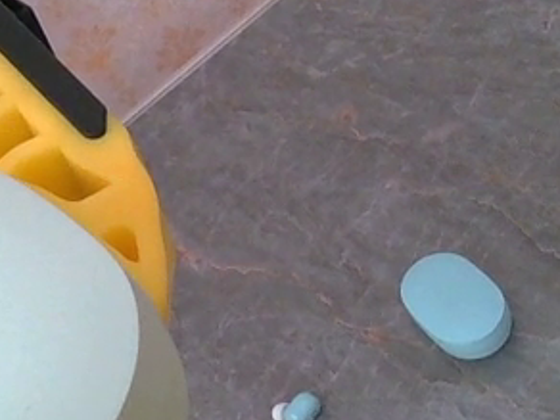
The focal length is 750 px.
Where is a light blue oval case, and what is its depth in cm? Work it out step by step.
Pixel: (447, 294)
Edges: (415, 263), (499, 347)
Span in the image = sqrt((499 - 415)^2 + (347 - 263)^2) = 119 px
Real span: about 6.1 cm
Depth = focal length * real span / span in the image = 750 * 6.1 / 119 = 38.4 cm
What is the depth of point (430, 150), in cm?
46.9
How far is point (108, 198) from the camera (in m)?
0.11
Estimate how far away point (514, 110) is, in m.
0.45
